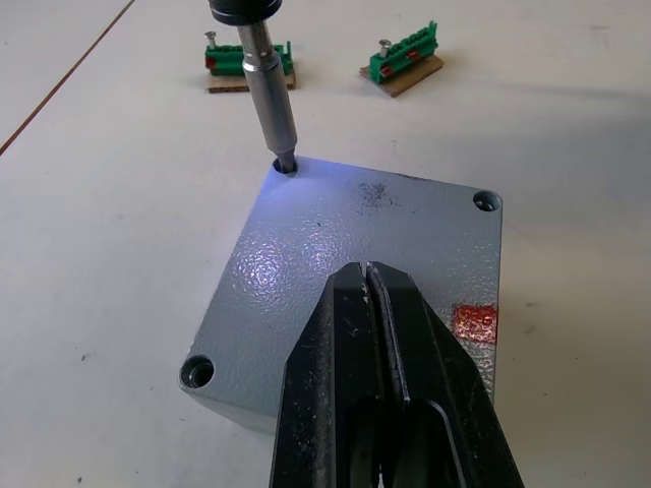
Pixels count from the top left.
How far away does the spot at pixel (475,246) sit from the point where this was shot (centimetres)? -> 11.4 centimeters, roughly.
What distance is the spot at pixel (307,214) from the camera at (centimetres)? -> 11.7 centimeters.
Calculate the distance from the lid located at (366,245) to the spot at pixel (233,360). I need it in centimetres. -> About 4.5 centimeters apart.
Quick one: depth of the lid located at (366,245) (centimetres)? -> The lid located at (366,245) sits about 10.8 centimeters away.
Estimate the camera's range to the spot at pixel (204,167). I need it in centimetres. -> The spot at pixel (204,167) sits about 19.4 centimeters away.
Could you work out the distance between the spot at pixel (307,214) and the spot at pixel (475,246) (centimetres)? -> Best guess: 4.9 centimeters.
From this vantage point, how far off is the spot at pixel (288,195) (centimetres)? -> Approximately 12.3 centimeters.
